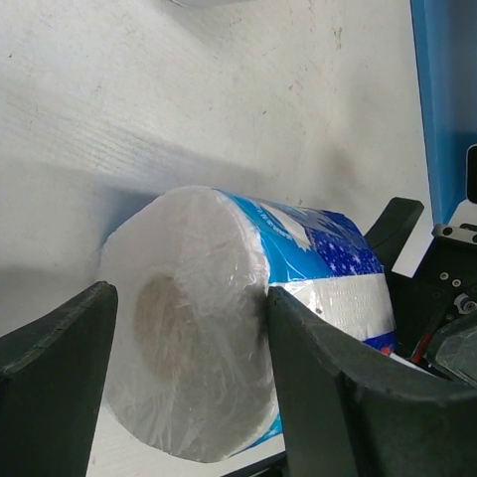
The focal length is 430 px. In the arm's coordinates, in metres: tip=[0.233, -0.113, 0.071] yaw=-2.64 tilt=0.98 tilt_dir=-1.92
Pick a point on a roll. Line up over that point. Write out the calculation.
Roll: pixel (213, 245)
Where the gripper would land: (188, 292)
Offset right in the image ≈ 0.010 m
Offset up in the image ≈ 0.015 m
Image right, in the arm's axes = (cos(yaw), sin(yaw)) = (cos(-2.64), sin(-2.64)) = (-0.877, -0.481)
Image up, in the arm's axes = (-sin(yaw), cos(yaw)) = (0.481, -0.877)
Move = offset right × image right + offset up × image up = 0.010 × (-0.877, -0.481) + 0.015 × (0.481, -0.877) = (-0.002, -0.018) m
Goal = tip + move = (0.233, -0.113) + (-0.002, -0.018) = (0.231, -0.131) m
Length of the move = √((-0.002)² + (-0.018)²) = 0.018 m
Lined up before moving (within 0.02 m)? 0.018 < 0.02, so yes
